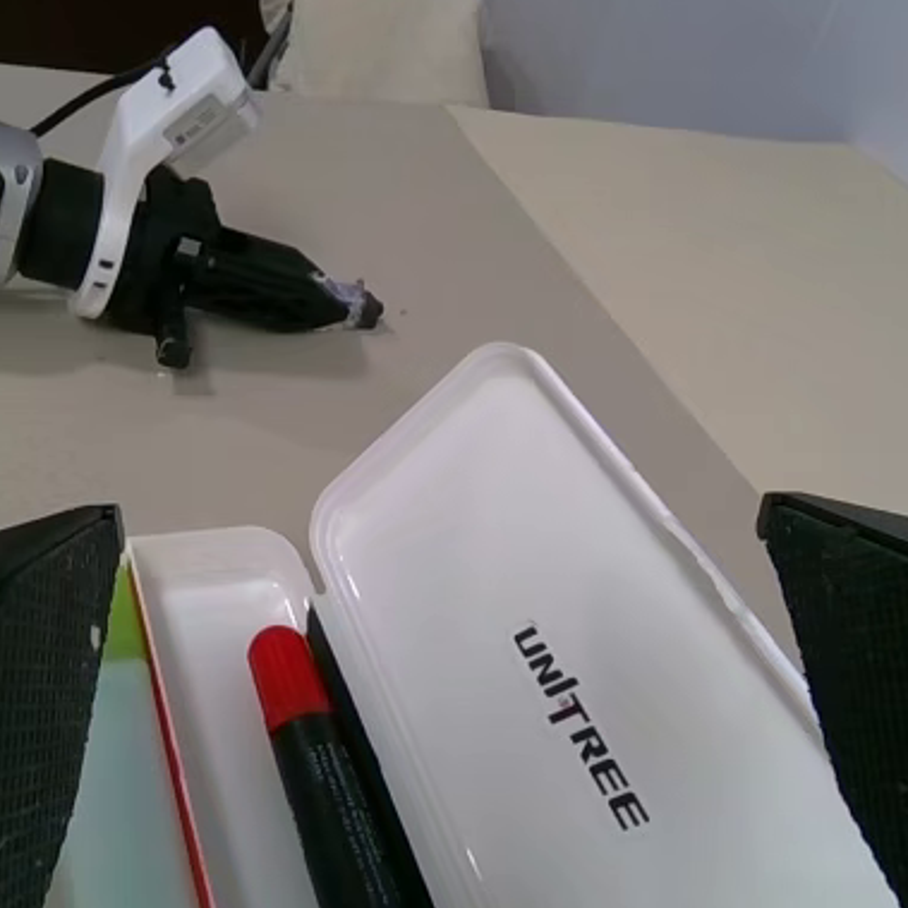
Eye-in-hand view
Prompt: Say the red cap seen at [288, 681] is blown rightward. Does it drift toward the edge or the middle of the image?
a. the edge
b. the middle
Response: b

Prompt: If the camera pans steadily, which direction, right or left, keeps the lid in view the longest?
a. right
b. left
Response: a

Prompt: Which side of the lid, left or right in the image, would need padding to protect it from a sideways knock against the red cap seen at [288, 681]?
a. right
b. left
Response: b

